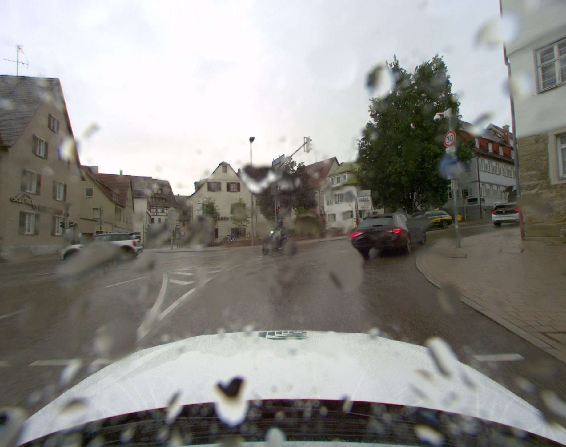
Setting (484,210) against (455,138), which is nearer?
(455,138)

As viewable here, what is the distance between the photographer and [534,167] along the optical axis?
10.5 m

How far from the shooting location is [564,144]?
10.0 metres

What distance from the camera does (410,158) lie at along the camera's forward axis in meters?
29.2

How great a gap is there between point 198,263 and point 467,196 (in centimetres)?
3435

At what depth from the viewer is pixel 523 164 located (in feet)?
35.4

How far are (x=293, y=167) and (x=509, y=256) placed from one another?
1975 cm

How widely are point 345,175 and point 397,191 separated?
1936 cm

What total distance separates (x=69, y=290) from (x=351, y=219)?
4494cm

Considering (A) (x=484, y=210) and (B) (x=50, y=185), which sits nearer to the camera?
(B) (x=50, y=185)

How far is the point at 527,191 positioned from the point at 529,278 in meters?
6.44

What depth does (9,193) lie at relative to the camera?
2071 centimetres

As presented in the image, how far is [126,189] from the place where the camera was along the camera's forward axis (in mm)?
49551

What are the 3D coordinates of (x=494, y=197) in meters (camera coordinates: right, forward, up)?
(24.90, 35.53, 2.98)

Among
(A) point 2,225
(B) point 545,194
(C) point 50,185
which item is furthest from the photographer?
(C) point 50,185

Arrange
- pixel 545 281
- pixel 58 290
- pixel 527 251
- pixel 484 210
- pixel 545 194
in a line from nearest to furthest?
pixel 545 281
pixel 58 290
pixel 527 251
pixel 545 194
pixel 484 210

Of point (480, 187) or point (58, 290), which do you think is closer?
point (58, 290)

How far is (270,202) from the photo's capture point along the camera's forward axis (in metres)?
27.9

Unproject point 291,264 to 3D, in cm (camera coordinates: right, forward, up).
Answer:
(28, 998, -133)

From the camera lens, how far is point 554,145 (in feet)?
33.1

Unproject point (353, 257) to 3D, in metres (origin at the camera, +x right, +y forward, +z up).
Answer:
(2.44, 10.37, -1.14)

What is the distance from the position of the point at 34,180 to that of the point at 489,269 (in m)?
30.0

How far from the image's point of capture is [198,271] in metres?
9.28
